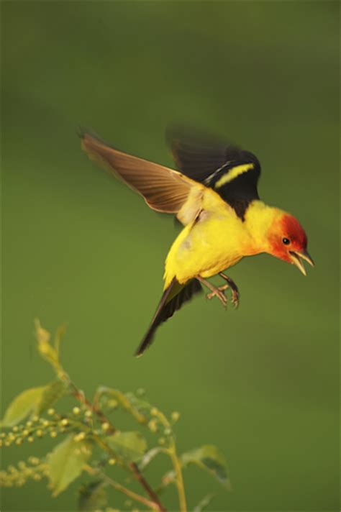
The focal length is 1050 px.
Q: distance between the bird at [204, 213] and the plant stem at [113, 430]? Round it.
Answer:
0.16 meters
